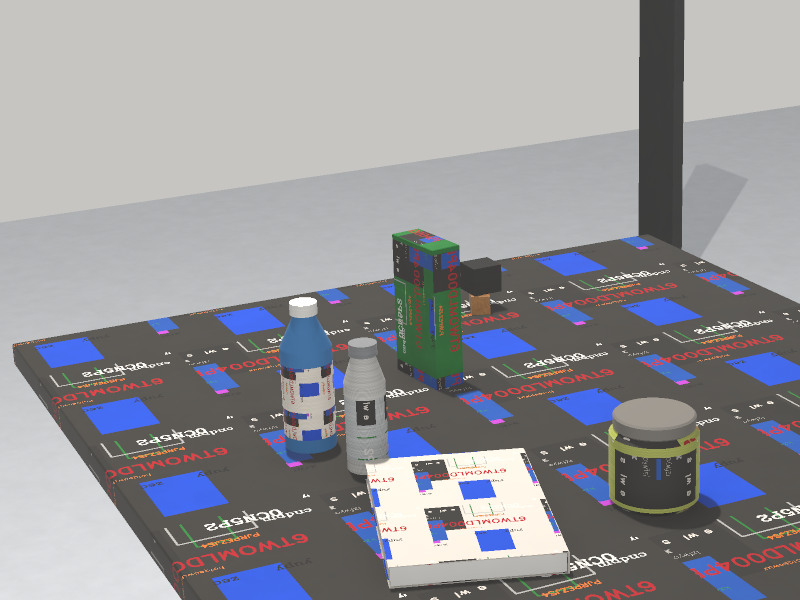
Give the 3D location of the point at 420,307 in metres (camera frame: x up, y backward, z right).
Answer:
(-0.009, -2.066, 0.024)

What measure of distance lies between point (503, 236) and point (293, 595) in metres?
4.269

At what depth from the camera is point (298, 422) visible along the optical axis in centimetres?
190.1

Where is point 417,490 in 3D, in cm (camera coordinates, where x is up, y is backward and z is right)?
(-18.9, -175.8, 1.7)

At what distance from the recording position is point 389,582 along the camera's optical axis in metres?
1.620

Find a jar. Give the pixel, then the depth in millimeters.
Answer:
[654, 456], 1705 millimeters

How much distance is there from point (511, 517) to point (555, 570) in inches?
3.39

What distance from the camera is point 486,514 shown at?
5.578 ft

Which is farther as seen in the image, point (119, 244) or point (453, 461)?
point (119, 244)

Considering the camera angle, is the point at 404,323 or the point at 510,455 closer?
the point at 510,455

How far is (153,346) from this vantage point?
7.404 ft

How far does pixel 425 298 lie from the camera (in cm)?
205.2

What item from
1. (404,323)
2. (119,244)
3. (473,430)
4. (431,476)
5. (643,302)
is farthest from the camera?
(119,244)

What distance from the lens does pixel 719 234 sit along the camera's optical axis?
226.41 inches

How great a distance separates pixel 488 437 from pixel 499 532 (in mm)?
280

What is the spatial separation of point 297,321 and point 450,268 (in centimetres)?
23.7

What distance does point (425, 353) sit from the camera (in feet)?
6.816

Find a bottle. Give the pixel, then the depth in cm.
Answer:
[307, 381], 188.4 cm

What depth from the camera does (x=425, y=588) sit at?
1608mm
